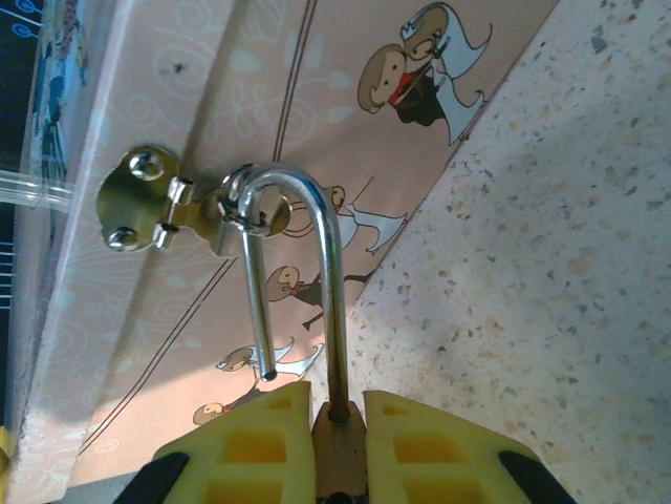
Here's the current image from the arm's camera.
So how far away from us is the point at (82, 415) in this picture? 4.2 inches
So how far away from us is the point at (630, 289) in this picture? 3.1 inches
So how far away from us is the point at (476, 345) in this picture? 4.1 inches
